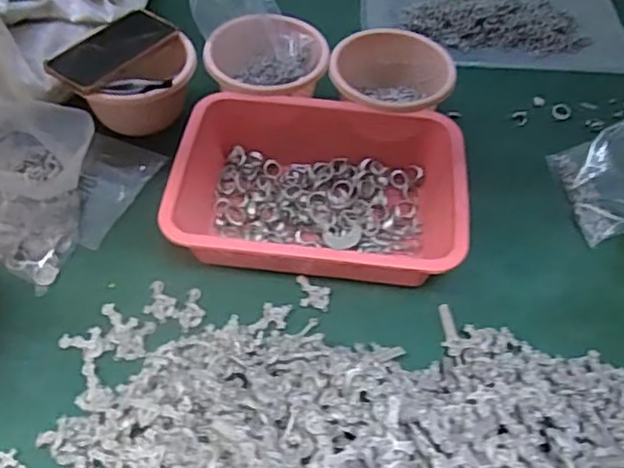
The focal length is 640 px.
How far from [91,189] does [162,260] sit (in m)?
0.140

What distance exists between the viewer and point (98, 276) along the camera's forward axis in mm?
680

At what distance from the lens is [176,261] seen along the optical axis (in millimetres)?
693

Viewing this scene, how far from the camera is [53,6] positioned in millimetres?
789

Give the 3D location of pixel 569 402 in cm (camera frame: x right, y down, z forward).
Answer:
(21.1, 13.9, 52.7)

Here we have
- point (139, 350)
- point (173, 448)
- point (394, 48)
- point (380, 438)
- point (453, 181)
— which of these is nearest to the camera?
point (380, 438)

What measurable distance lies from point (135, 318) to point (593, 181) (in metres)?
0.545

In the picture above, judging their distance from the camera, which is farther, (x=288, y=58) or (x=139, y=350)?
(x=288, y=58)

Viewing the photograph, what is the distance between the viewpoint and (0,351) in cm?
62.5

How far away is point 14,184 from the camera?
0.711m

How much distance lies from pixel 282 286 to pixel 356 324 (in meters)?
0.089

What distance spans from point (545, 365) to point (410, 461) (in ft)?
0.741

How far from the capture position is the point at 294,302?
26.15 inches

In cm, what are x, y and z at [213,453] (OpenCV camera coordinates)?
(-7.2, 15.9, 46.5)

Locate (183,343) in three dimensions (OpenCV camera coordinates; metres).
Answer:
(-0.124, 0.106, 0.621)

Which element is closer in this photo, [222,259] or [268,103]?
[222,259]

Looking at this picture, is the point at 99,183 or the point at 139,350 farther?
the point at 99,183

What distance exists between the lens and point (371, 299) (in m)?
0.673

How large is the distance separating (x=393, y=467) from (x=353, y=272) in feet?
0.936

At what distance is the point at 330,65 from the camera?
2.589 ft

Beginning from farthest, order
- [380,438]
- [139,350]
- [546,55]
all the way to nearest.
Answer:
[546,55]
[139,350]
[380,438]

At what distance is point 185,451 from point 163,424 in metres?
0.047

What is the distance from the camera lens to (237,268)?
27.14 inches
